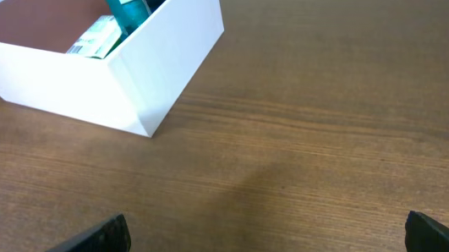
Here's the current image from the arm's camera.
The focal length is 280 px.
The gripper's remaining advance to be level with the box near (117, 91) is 14.5cm.
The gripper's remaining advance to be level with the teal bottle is 24.4cm.
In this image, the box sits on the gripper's left.
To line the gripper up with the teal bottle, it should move 14.2cm to the left and 6.8cm up.
